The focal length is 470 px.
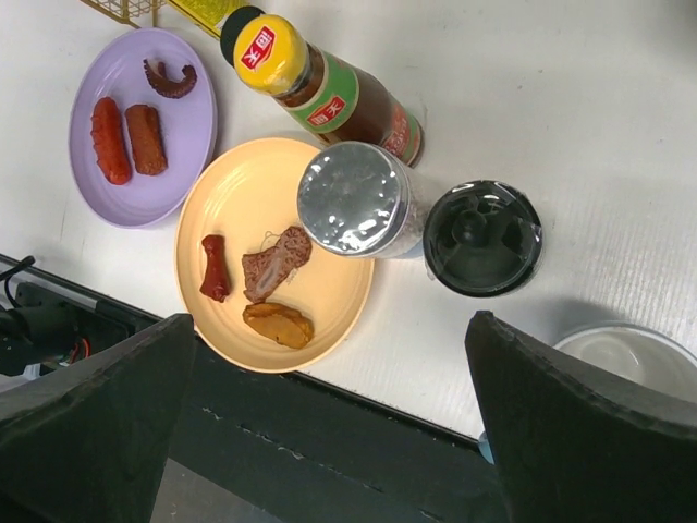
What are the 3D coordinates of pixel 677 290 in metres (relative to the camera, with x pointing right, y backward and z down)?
(0.212, -0.306, 0.019)

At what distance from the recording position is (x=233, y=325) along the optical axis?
42.9cm

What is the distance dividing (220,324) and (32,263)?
11.50 inches

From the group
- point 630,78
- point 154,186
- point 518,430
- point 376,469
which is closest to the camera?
point 518,430

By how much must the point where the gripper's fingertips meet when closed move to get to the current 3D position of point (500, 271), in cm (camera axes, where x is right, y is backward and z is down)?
(8.2, -9.1, -1.4)

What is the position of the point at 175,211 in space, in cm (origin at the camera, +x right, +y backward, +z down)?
(-17.6, -47.2, -5.0)

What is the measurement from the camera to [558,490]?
0.091 metres

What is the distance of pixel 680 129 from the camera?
0.306 meters

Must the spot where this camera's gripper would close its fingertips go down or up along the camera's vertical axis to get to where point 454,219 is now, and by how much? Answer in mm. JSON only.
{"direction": "up", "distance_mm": 41}

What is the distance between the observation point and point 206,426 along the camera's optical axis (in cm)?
45.9

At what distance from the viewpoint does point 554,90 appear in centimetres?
33.6

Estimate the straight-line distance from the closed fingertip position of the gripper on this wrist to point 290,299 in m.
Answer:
0.268

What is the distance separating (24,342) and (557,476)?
0.512m

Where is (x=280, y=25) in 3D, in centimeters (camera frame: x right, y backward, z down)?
(-3.0, -20.4, -10.3)

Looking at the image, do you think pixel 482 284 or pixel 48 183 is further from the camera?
pixel 48 183

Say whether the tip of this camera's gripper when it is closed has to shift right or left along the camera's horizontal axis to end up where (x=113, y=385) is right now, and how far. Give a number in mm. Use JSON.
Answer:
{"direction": "left", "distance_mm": 42}

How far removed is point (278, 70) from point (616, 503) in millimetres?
194

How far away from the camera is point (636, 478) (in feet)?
0.223

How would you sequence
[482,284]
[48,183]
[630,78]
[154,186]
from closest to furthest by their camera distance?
[482,284] < [630,78] < [154,186] < [48,183]

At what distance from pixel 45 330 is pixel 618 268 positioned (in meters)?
0.533

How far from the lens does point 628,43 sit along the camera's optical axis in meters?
0.318

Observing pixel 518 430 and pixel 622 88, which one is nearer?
pixel 518 430

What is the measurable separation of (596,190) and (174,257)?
13.86 inches

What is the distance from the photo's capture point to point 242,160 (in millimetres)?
417

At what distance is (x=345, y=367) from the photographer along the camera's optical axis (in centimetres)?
39.8

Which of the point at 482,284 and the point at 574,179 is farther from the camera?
the point at 574,179

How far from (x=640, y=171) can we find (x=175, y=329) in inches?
12.38
